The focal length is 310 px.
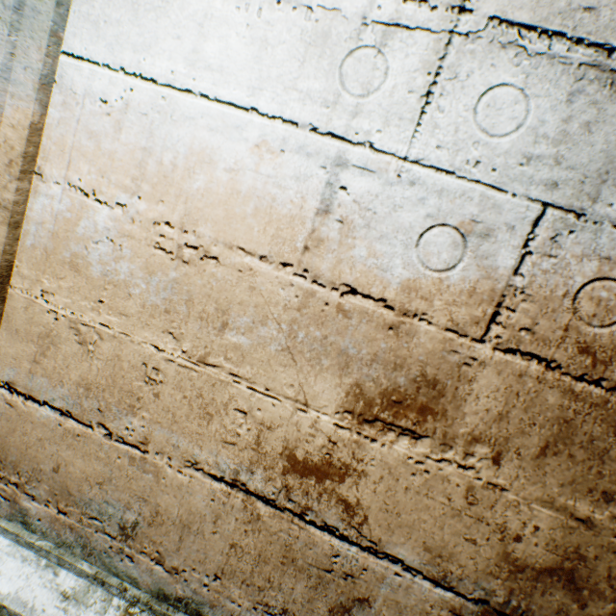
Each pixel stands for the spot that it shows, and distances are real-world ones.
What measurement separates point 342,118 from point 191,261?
1.73 feet

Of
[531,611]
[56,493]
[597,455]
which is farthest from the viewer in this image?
[56,493]

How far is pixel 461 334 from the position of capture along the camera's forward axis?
75cm

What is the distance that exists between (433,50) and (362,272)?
0.53 meters

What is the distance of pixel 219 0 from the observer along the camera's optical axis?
76 centimetres

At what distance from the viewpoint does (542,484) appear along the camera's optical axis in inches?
29.5

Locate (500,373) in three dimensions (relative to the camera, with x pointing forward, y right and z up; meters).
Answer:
(0.74, 0.46, -0.16)

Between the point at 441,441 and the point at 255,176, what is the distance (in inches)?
32.3

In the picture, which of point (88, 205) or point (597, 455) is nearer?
point (597, 455)

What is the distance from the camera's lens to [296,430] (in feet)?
2.73

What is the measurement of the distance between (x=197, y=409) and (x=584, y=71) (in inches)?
48.2

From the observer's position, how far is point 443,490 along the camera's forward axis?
787 millimetres

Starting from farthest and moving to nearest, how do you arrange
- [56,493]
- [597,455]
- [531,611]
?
[56,493] → [531,611] → [597,455]

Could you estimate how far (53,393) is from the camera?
3.09 ft

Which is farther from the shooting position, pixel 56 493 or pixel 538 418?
pixel 56 493

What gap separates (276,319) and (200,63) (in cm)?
68

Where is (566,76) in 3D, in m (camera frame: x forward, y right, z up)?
(0.67, 0.56, 0.50)

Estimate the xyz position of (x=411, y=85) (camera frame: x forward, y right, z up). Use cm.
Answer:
(71, 24, 52)

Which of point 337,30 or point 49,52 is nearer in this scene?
point 337,30

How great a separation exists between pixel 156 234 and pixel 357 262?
55 cm

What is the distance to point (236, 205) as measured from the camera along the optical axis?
0.80 metres

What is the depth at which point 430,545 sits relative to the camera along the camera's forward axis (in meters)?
0.80

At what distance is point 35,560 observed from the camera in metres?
0.97
